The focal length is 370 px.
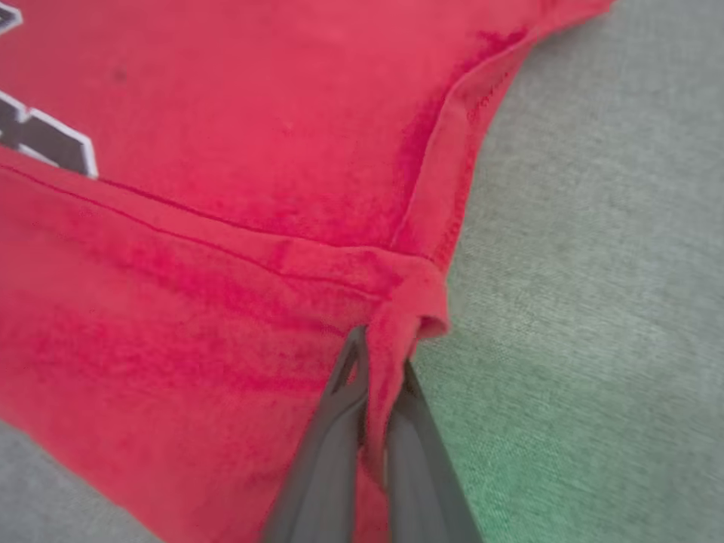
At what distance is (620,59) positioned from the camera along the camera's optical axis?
14.0 centimetres

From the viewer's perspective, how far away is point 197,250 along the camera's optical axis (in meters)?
0.120

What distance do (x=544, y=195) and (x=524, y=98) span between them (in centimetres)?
3.8

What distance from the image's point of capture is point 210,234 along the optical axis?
121 mm

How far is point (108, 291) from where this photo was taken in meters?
0.122

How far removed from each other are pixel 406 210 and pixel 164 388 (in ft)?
0.309

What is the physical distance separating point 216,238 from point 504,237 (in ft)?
0.303

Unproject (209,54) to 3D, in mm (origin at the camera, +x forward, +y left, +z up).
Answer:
(143, 56, 80)

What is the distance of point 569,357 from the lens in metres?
0.111

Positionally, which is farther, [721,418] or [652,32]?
[652,32]

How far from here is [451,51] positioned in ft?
0.443

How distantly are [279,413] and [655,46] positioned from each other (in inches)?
7.47

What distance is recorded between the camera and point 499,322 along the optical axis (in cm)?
11.5

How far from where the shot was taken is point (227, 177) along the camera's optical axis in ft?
0.424

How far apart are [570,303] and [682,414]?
46 millimetres

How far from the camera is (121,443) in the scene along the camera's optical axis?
11.1 cm

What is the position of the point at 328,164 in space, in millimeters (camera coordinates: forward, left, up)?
(129, 11, 36)

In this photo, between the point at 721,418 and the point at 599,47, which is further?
the point at 599,47

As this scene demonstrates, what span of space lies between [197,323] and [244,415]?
0.033 m

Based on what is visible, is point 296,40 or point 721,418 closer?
point 721,418

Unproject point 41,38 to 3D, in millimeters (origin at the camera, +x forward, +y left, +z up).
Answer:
(152, 128, 93)
